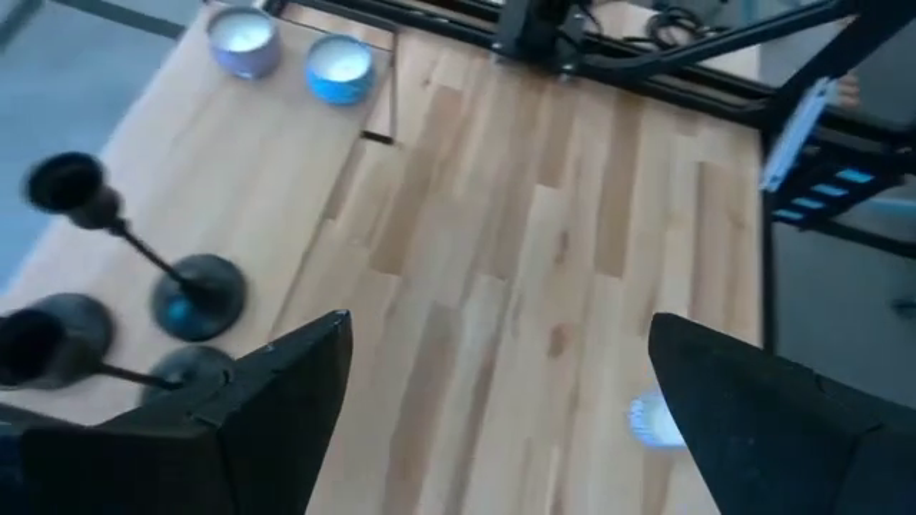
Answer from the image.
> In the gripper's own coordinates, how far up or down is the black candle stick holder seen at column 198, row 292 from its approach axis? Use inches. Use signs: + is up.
-3.2
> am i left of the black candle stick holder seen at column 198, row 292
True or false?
False.
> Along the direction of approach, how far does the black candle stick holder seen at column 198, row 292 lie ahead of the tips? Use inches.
8.5
